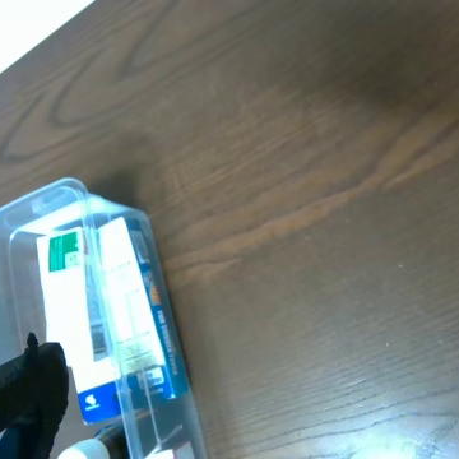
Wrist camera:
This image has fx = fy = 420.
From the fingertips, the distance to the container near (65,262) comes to 33.1 cm.
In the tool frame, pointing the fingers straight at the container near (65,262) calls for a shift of 18.6 cm left and 11.1 cm down.
